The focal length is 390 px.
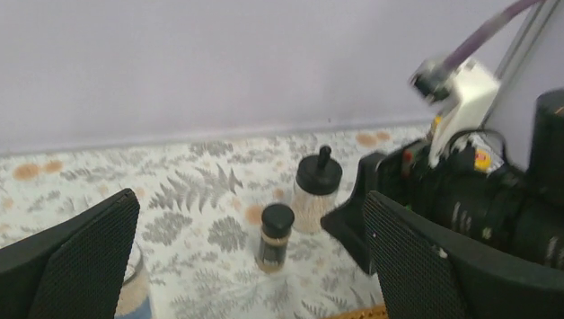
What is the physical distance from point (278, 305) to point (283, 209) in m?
0.128

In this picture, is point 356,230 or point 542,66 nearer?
point 356,230

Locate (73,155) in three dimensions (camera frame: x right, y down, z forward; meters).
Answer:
(-0.364, -0.008, 0.648)

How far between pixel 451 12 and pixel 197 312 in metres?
0.646

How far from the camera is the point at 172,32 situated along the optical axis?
58.2 cm

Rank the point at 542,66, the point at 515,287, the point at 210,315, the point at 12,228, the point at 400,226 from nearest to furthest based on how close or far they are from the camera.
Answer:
the point at 515,287, the point at 400,226, the point at 210,315, the point at 12,228, the point at 542,66

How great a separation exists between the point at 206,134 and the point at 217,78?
121 millimetres

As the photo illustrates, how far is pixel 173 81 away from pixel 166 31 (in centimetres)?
8.9

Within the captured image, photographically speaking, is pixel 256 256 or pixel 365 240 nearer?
pixel 365 240

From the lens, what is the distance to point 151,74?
24.39 inches

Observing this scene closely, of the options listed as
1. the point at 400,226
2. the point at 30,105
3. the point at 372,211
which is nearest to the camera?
the point at 400,226

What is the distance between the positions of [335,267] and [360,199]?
0.282 m

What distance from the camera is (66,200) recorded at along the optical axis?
1.890 ft

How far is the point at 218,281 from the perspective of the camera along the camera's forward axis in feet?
1.696

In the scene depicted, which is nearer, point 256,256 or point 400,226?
point 400,226

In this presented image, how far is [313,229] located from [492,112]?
55.3 centimetres

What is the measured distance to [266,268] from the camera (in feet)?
1.747

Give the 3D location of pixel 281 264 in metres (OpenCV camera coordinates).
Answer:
(-0.001, 0.145, 0.536)

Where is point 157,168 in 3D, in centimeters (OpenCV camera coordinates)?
(-21.4, 1.5, 65.1)

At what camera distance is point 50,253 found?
0.083m

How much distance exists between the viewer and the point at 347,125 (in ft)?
2.639

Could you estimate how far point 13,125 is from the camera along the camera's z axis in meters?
0.613

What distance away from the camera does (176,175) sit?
2.115 feet
